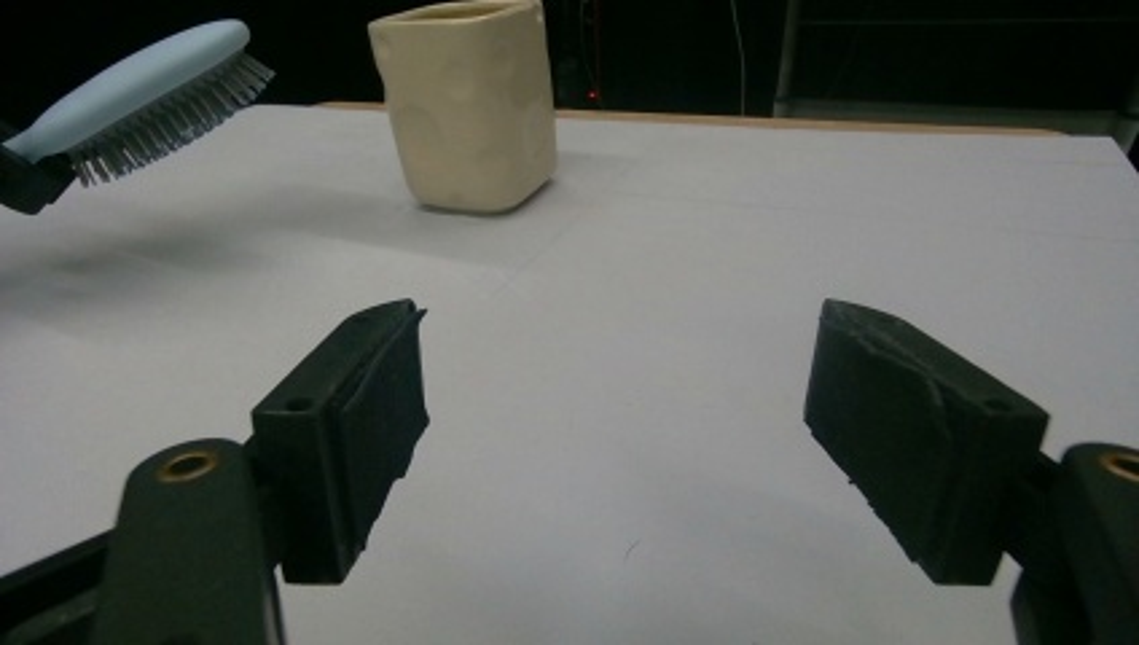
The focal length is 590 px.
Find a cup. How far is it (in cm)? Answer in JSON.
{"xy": [466, 100], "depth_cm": 30.8}
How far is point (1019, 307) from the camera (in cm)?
23.4
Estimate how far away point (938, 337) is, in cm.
22.3
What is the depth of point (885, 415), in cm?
8.1
